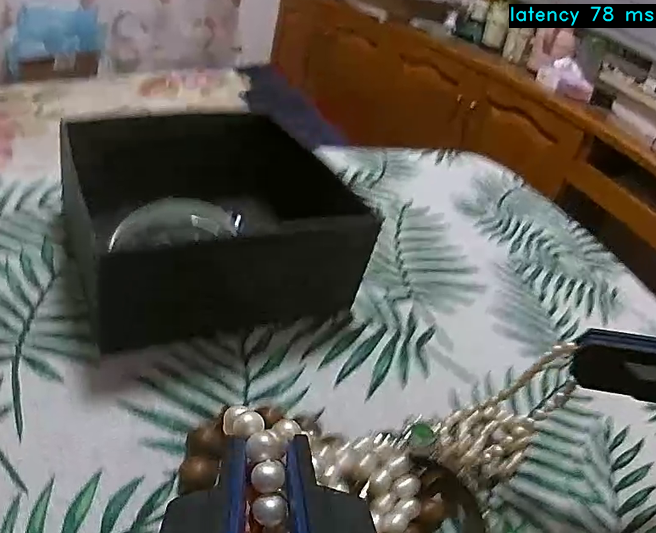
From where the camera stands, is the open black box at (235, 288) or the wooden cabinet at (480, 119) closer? The open black box.
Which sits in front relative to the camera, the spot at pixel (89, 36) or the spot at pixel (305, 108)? The spot at pixel (305, 108).
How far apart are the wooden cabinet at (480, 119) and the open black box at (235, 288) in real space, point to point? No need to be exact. ~5 feet.
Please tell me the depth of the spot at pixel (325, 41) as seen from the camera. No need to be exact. ~6 feet.
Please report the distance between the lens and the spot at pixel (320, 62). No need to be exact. ~7 feet.
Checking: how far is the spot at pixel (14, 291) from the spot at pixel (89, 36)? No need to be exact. ~6 feet.
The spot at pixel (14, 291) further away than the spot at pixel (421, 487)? Yes.
